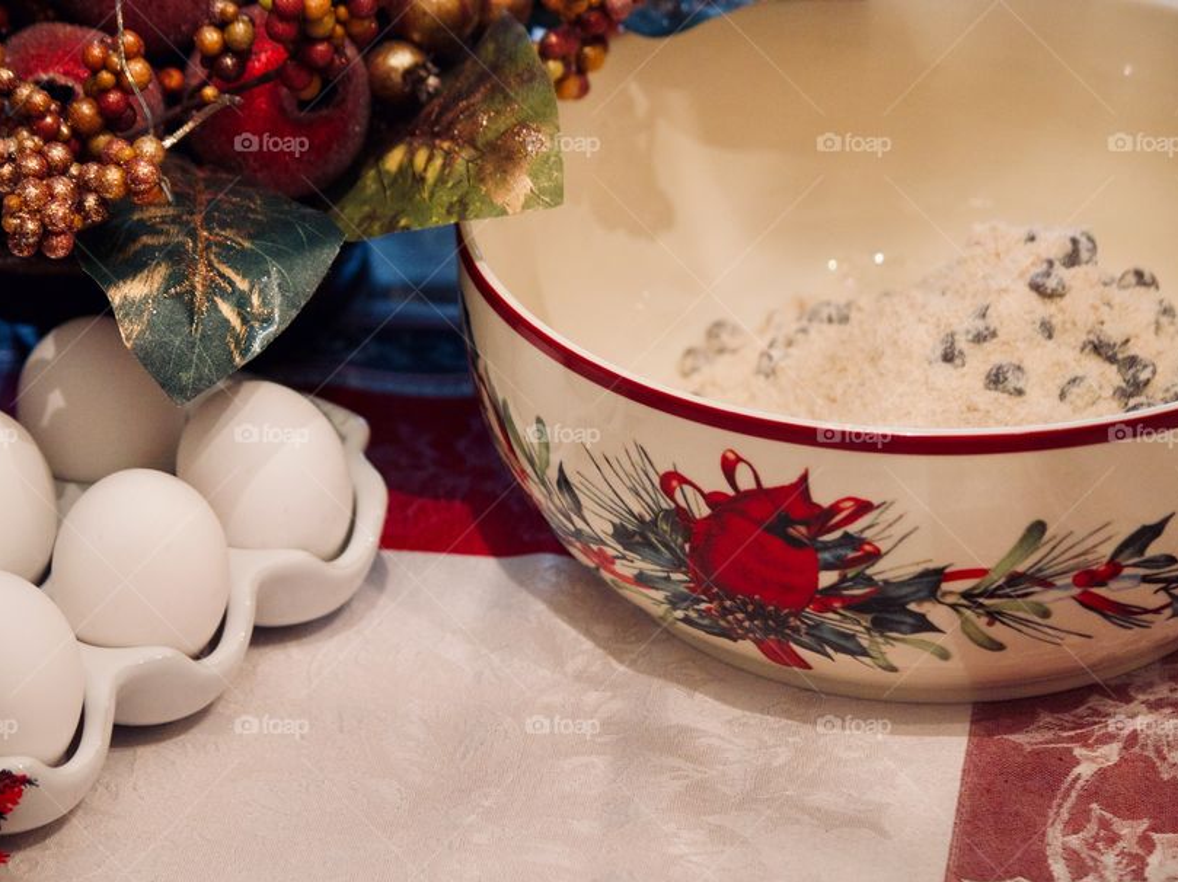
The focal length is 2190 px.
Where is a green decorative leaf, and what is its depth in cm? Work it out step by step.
Position in the image: (207, 275)
Opposite edges: (117, 316), (329, 220)
Apparent span = sqrt((329 - 117)^2 + (316 - 220)^2) = 233 px
Actual span: about 6.2 cm
Distance = focal length * actual span / apparent span = 2190 * 6.2 / 233 = 58.3 cm
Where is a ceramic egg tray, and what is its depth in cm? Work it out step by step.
Position in the image: (182, 674)
Opposite edges: (3, 827), (383, 486)
Apparent span = sqrt((383 - 3)^2 + (827 - 486)^2) = 511 px
Actual span: about 13.6 cm
Distance = focal length * actual span / apparent span = 2190 * 13.6 / 511 = 58.3 cm
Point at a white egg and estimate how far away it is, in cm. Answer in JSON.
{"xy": [9, 665], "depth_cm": 53.7}
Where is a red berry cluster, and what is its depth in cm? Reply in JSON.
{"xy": [54, 140], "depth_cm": 56.9}
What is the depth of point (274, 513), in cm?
60.7
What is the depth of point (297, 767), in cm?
58.0
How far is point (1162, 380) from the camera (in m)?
0.60
